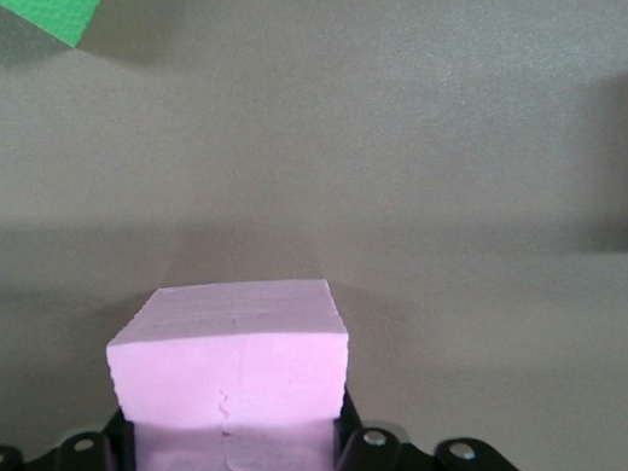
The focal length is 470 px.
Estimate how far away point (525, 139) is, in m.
0.17
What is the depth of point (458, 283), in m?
0.18
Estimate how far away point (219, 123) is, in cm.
16.9
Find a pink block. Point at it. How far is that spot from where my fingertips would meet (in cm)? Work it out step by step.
Where the fingertips would meet: at (241, 394), depth: about 16.4 cm
Pink block: at (230, 368), depth: about 11.9 cm
Ahead = object depth - fingertip depth = 11.9 - 16.4 = -4.5 cm
Right of the fingertips: about 0.0 cm
Down from the fingertips: about -2.3 cm
Distance = sqrt(ahead^2 + right^2 + down^2) = sqrt((-4.5)^2 + 0.0^2 + (-2.3)^2) = 5.1 cm
